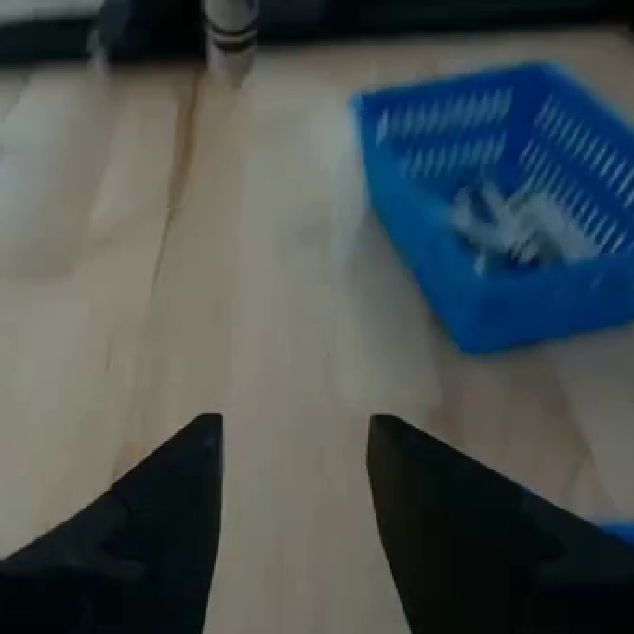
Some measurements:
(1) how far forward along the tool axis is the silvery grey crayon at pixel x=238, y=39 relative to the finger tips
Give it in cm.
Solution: 41.3
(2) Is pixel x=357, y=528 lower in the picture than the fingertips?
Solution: yes
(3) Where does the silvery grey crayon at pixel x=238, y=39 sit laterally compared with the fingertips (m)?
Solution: left 0.017
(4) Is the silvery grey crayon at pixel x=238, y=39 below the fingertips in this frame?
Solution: no
